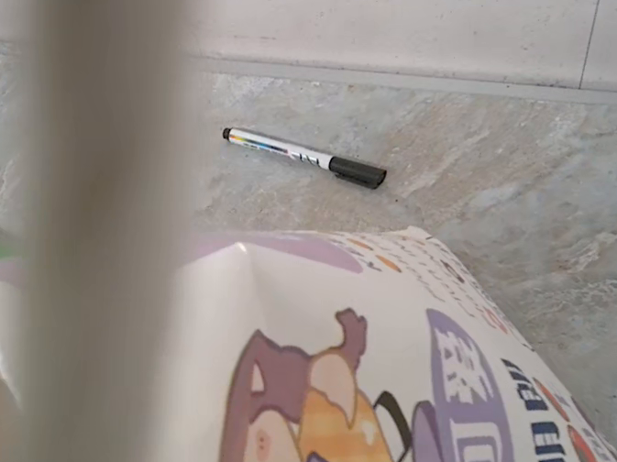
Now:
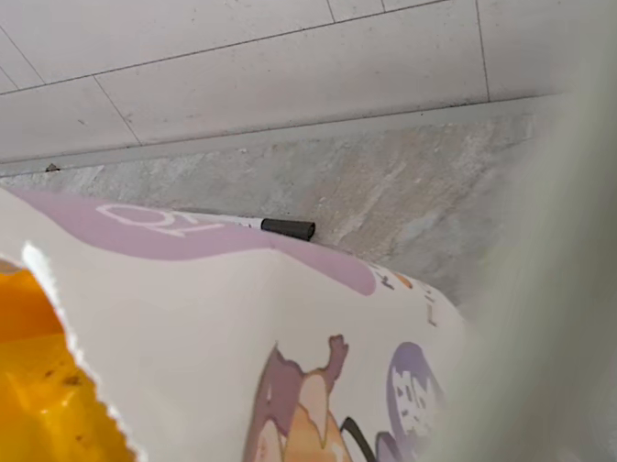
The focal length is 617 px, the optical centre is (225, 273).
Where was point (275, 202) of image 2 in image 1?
[345, 142]
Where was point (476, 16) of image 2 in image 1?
out of view
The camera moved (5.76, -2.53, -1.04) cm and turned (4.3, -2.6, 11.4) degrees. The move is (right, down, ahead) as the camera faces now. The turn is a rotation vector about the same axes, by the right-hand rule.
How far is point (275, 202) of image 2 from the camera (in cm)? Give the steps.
Match in image 1: (345, 142)
Lens distortion: small, but non-square pixels can throw off triangulation
Depth by eye ≈ 49.2 cm
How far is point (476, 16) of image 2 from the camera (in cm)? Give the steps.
Match in image 1: out of view, so can't triangulate
Depth by eye ≈ 42.0 cm
